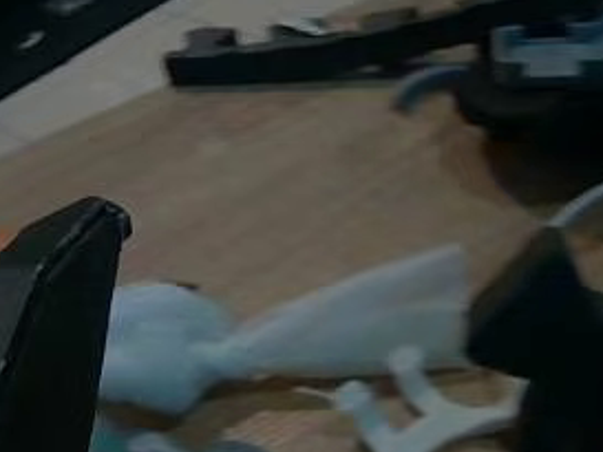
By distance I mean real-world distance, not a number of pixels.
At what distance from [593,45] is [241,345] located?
192mm

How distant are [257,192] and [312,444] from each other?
144 mm

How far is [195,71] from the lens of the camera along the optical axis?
1.626 ft

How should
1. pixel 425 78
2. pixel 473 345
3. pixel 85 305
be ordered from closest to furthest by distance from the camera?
pixel 85 305 → pixel 473 345 → pixel 425 78

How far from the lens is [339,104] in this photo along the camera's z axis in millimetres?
452

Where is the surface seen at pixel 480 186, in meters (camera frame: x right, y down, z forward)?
(0.075, -0.017, 0.375)

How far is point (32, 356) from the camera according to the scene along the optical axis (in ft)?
0.267

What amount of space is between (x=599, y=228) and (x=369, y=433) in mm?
122

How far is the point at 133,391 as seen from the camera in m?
0.307

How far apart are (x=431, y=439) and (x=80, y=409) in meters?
0.201

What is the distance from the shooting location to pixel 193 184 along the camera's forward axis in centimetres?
42.8

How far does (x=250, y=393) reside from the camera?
12.52 inches

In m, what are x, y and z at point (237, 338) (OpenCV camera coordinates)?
(-0.021, 0.038, 0.318)

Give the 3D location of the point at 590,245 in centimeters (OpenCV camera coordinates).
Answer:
(10.7, 0.7, 33.3)

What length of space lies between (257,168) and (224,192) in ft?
0.067

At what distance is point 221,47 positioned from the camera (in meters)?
0.489

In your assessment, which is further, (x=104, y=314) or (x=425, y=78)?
(x=425, y=78)

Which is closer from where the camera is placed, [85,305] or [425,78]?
[85,305]

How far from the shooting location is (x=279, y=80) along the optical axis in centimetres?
48.1

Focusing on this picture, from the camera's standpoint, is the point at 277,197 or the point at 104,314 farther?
the point at 277,197

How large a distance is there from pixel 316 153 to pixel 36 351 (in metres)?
0.345

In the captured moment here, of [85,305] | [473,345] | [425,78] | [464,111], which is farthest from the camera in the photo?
[425,78]

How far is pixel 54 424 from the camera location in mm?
86
